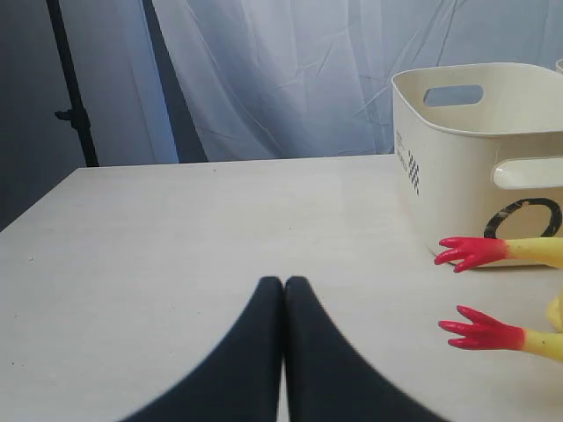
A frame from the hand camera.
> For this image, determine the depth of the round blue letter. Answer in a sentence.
I can't tell, because I don't see any round blue letter.
